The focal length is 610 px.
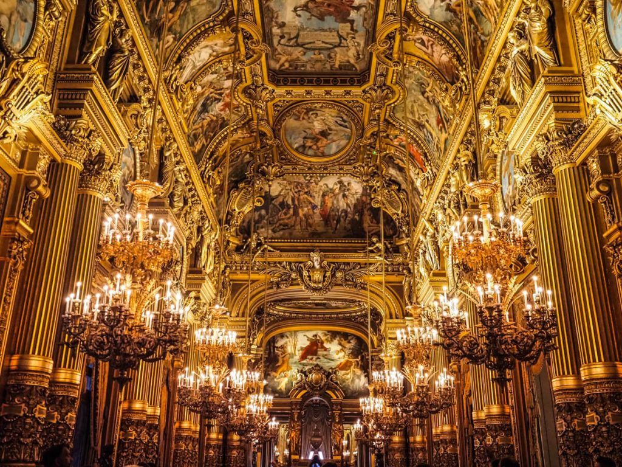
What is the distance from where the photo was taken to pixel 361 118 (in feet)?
60.4

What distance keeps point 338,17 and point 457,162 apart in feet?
14.7

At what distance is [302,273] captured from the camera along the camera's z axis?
892 inches

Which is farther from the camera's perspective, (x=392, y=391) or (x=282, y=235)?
(x=282, y=235)

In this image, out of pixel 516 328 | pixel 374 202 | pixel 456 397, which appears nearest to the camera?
pixel 516 328

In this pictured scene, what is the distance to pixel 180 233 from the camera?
48.3 ft

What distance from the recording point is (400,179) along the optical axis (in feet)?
69.3

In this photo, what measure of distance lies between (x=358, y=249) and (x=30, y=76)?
1693cm

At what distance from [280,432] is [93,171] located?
2460 cm

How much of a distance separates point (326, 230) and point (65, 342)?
17123mm

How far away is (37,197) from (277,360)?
79.7 feet

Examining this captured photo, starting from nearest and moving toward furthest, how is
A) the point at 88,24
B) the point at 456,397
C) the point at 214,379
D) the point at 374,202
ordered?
the point at 88,24 → the point at 214,379 → the point at 456,397 → the point at 374,202

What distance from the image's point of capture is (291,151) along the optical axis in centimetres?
2047

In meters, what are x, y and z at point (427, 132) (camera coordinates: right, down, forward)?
(3.25, -2.81, 17.06)

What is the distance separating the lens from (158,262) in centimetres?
726

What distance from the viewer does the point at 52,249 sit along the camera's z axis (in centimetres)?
784

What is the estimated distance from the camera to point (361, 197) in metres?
22.9

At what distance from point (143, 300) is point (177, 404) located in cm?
896

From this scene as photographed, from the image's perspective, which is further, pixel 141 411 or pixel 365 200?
pixel 365 200

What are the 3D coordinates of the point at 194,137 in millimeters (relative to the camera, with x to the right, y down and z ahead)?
(-3136, -2566, 16391)

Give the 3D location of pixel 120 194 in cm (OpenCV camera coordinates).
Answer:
(-353, -73, 1133)

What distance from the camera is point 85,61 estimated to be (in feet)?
28.8
